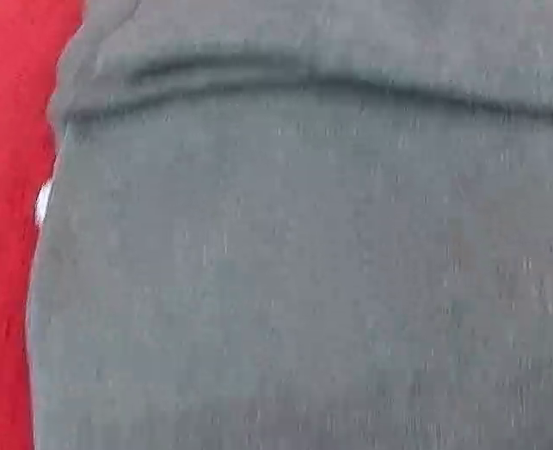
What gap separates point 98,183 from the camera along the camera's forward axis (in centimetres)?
17.4

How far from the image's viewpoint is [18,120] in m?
0.231

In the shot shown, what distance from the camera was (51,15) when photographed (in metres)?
0.250

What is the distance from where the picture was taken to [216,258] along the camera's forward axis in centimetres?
15.0

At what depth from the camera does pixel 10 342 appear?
192 millimetres

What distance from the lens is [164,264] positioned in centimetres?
15.6

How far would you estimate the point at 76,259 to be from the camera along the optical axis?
170 mm

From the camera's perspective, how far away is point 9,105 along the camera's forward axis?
0.238 metres
